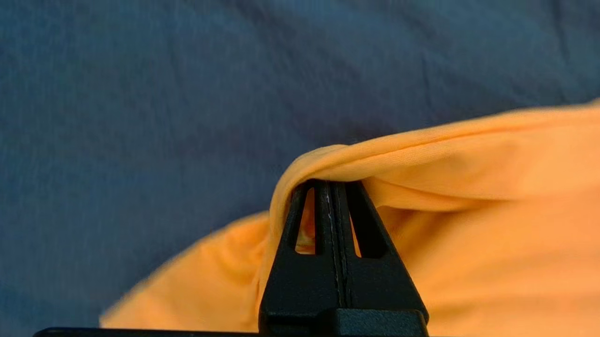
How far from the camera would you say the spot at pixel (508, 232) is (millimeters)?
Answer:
138 mm.
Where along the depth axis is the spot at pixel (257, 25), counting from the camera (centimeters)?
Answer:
I'd say 13.9 cm.
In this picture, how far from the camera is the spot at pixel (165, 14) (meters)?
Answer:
Roughly 0.136 m.
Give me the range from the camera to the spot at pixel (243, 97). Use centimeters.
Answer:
Estimated at 14.2 cm.
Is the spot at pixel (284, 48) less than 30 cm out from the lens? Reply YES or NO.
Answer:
YES
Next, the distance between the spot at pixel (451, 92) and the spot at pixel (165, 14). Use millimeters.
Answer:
~136 mm
